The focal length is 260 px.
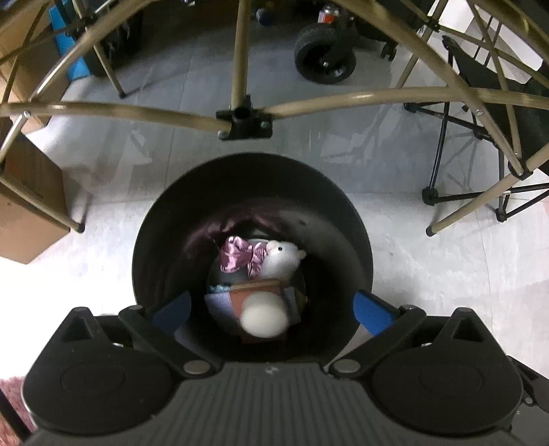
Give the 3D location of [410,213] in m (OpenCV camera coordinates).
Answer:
(0.322, -0.037, 0.538)

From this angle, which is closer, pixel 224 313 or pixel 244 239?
pixel 224 313

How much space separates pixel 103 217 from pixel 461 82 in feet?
2.144

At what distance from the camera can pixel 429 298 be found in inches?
18.92

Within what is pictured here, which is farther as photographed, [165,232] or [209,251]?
[209,251]

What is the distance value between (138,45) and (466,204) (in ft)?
2.931

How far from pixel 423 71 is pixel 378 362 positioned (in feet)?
3.537

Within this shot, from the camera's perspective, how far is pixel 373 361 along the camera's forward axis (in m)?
0.061

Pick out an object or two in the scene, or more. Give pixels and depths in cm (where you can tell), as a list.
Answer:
- blurred white ball [264, 317]: 30.8 cm
- white plush toy [283, 259]: 41.5 cm
- black round bin [171, 222]: 26.2 cm
- pink satin bow [236, 255]: 43.3 cm
- black wheel [321, 52]: 54.9 cm
- cardboard box [29, 208]

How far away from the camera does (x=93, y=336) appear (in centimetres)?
6.3

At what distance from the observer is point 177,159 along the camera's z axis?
548 millimetres

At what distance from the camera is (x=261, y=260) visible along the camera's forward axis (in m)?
0.448

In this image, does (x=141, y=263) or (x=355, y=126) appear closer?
(x=141, y=263)

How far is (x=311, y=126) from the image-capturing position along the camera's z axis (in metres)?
0.593

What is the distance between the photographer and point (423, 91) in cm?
16.7

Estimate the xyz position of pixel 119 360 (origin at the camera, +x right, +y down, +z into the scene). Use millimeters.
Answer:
(-42, 36, 54)

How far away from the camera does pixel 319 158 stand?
1.854 feet

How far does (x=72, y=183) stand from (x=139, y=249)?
529 millimetres
